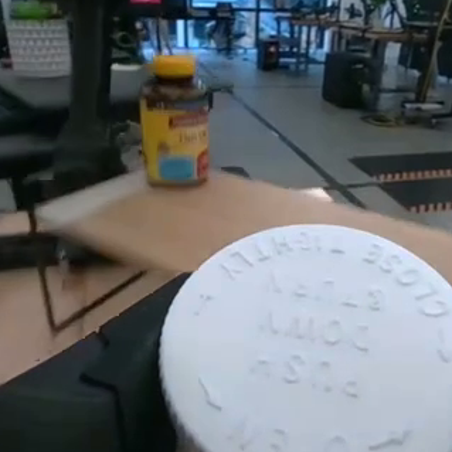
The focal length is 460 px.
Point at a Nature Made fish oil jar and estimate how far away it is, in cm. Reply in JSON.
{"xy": [173, 97], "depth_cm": 46.2}
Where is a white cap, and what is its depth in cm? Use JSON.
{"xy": [325, 363], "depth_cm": 6.7}
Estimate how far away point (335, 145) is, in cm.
383.2
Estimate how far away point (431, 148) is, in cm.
383.8
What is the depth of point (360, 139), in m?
3.978
